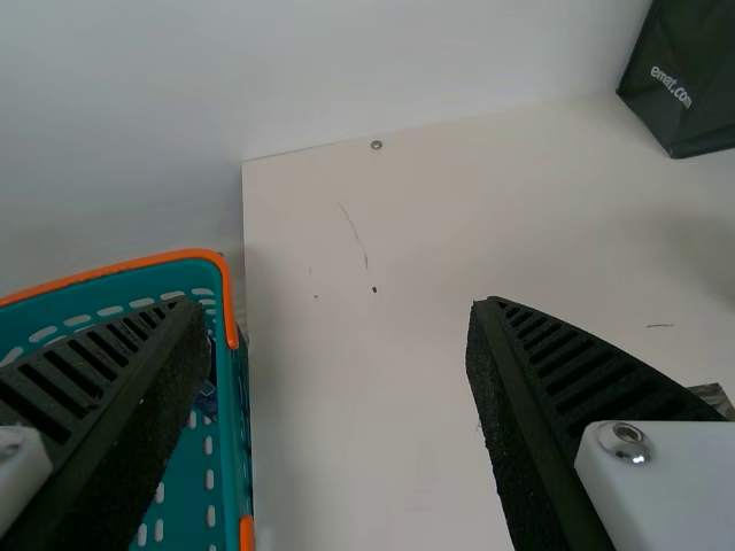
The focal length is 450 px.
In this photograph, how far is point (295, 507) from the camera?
1.116 ft

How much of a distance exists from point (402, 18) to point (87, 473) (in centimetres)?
48.0

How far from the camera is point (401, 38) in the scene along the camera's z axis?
0.46 metres

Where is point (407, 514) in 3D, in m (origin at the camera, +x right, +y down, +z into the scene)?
(0.029, 0.183, 0.330)

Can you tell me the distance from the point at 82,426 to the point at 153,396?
15mm

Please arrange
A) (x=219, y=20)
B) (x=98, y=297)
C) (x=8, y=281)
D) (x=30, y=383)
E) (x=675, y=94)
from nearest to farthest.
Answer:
(x=30, y=383) → (x=219, y=20) → (x=98, y=297) → (x=675, y=94) → (x=8, y=281)

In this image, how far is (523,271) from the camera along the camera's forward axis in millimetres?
433

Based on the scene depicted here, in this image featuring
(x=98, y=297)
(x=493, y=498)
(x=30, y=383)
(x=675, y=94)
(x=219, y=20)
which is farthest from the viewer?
(x=675, y=94)

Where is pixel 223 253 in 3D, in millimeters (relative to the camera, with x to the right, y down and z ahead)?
(-214, -23, 663)

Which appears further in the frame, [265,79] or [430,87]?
[430,87]

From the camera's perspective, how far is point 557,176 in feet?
1.62

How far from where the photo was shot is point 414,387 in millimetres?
382

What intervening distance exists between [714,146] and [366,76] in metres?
0.39

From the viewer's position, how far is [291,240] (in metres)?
0.48

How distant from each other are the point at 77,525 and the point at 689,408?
0.10m

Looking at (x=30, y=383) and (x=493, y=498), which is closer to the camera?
(x=30, y=383)

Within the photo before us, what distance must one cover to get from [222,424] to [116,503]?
25.8 centimetres

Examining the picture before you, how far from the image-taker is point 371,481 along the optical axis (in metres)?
0.34

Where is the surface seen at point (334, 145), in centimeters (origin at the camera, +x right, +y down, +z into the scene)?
(-4.1, -15.3, 55.6)

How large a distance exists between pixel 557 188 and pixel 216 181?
41.0cm

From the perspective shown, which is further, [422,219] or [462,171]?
[462,171]

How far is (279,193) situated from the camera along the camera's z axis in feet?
1.71

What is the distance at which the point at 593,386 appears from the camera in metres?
0.08
